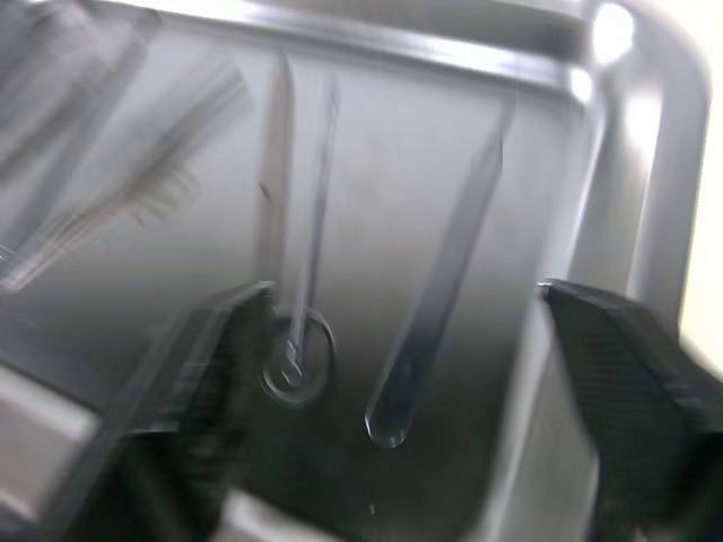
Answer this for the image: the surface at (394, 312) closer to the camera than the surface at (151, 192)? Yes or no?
Yes

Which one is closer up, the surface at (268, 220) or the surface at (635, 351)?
The surface at (635, 351)

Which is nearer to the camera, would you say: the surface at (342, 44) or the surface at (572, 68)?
The surface at (572, 68)

